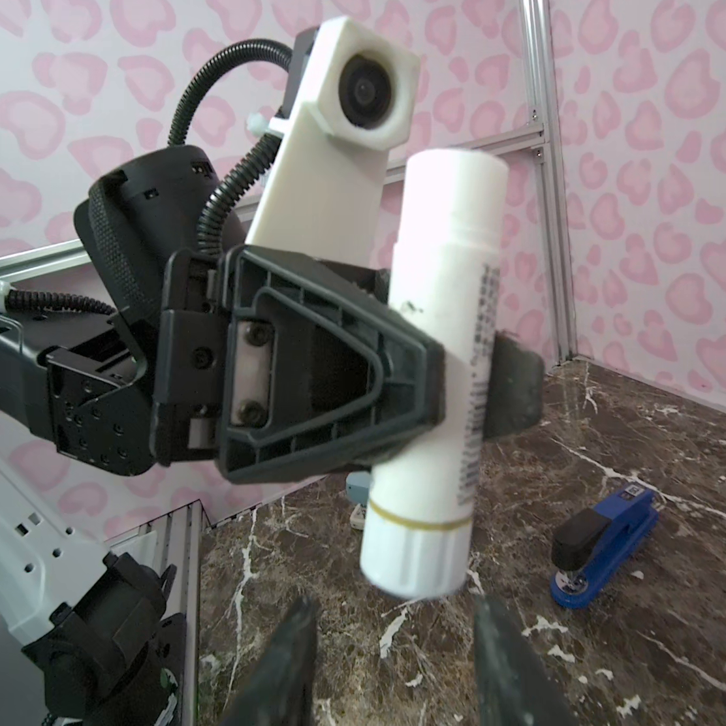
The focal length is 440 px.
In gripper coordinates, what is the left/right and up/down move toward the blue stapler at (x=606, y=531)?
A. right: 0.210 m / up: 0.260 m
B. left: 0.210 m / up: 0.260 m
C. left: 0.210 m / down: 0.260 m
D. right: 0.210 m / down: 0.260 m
D
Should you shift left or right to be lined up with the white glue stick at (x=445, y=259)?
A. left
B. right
B
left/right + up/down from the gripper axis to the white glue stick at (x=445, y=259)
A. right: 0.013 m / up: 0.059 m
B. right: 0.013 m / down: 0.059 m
A
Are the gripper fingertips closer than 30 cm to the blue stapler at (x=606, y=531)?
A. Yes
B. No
B
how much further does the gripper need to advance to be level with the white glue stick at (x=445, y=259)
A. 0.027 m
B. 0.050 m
A
